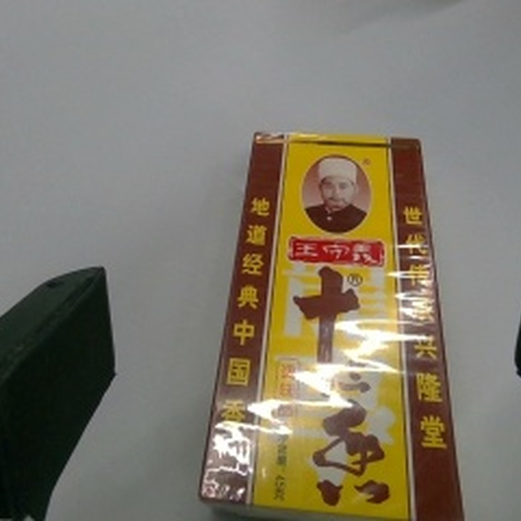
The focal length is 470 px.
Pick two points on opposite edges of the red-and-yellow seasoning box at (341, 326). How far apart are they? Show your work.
True size ≈ 5.6 cm
Opposite edges: (227, 324), (439, 328)
Apparent size = √((439 − 227)² + (328 − 324)²) = 212 px
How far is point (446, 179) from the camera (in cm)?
18.4
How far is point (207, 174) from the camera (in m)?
0.189
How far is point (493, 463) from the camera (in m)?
0.127
